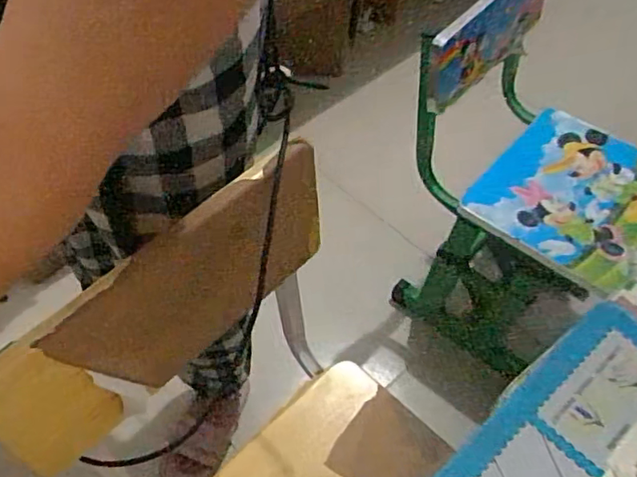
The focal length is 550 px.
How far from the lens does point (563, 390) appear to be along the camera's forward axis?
1.694 feet

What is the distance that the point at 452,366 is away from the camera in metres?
1.084

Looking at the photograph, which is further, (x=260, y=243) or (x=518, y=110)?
(x=518, y=110)

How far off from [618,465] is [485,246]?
1.882ft

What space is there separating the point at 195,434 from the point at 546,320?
1.951 feet

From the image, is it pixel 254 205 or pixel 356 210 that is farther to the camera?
pixel 356 210

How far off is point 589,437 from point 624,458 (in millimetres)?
26

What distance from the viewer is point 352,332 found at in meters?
1.254

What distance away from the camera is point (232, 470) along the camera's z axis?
622 millimetres

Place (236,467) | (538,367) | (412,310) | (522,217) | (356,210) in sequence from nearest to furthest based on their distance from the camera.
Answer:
(538,367) < (236,467) < (522,217) < (412,310) < (356,210)

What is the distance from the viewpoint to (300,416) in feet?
2.149

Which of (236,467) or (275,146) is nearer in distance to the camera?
(275,146)

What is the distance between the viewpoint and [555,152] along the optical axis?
1013 mm

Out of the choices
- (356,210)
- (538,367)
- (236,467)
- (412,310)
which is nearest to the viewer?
(538,367)

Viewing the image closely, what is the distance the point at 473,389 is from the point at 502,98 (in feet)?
1.732

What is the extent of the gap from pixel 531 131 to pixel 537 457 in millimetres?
694

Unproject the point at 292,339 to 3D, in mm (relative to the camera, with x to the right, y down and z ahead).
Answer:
(-35, 126, 690)

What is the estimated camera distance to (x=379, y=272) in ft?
4.038

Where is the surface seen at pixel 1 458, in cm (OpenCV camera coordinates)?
(-58.8, 41.0, 94.9)

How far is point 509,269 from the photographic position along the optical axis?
974 millimetres

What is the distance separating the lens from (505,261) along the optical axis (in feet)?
3.220

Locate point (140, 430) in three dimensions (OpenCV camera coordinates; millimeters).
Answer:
(-325, 352, 972)

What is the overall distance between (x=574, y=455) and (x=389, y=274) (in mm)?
733
